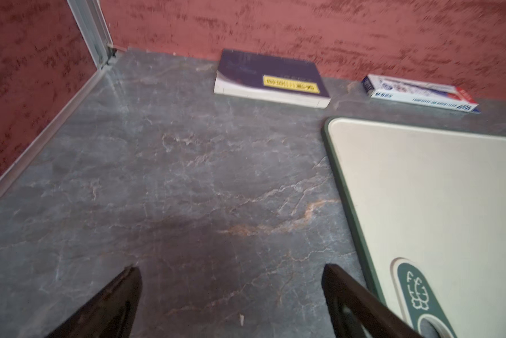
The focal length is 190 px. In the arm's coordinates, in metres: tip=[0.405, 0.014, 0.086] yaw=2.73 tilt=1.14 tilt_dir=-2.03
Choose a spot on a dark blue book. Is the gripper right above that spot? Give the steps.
Dark blue book: at (271, 78)
Where the gripper would land: (223, 294)
Error right in the picture: about 0.072 m
Error up in the picture: about 0.289 m
Picture right, in the arm's axes = (cos(yaw), sin(yaw)) = (cos(2.73), sin(2.73)) = (-0.916, 0.400)
Picture up, in the arm's axes = (-sin(yaw), cos(yaw)) = (-0.400, -0.916)
Move = error right * picture right + error up * picture up = 0.072 * (-0.916, 0.400) + 0.289 * (-0.400, -0.916) = (-0.182, -0.236) m
Target = tip + move = (0.405, 0.014) + (-0.182, -0.236) = (0.223, -0.222) m
Length of the move = sqrt((-0.182)^2 + (-0.236)^2) = 0.298 m
Lined up (within 0.02 m)? 0.298 >= 0.02, so no
